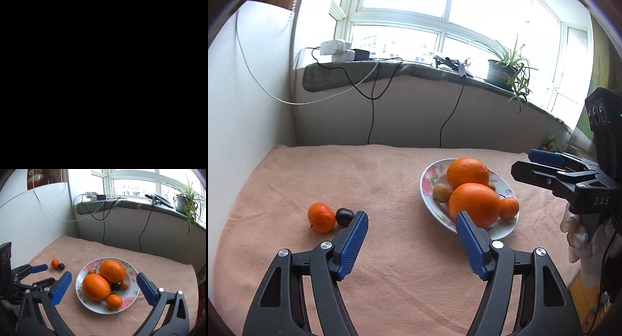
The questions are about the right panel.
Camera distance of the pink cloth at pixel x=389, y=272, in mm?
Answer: 155 mm
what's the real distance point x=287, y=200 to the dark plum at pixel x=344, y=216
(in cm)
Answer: 11.7 cm
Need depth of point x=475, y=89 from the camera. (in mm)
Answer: 447 mm
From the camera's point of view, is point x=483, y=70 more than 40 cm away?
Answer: yep
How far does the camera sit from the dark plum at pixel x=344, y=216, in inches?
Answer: 7.4 in
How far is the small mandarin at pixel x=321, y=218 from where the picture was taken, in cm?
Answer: 16.4 cm
